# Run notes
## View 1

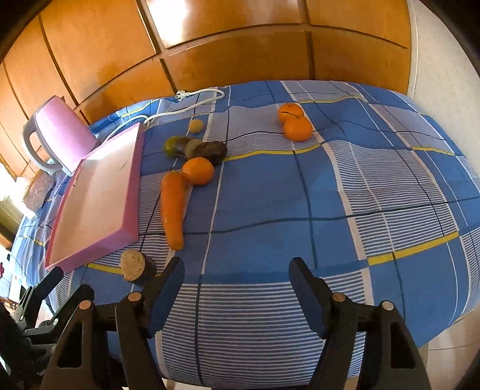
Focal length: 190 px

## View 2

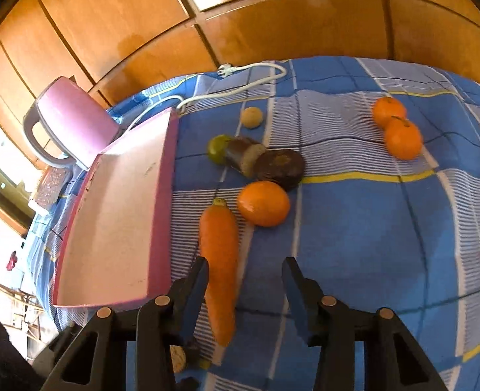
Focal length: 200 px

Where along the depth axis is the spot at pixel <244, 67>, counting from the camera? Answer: It's roughly 35.5 cm from the lens.
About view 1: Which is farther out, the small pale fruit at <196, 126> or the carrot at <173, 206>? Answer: The small pale fruit lies farther out.
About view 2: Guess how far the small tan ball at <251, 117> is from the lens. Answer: About 23.1 cm from the camera.
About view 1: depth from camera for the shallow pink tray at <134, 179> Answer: The depth is 22.6 cm.
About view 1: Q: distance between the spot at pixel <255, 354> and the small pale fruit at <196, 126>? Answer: Roughly 32.3 cm.
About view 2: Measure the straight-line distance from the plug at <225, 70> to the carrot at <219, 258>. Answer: About 40.4 cm, straight-line.
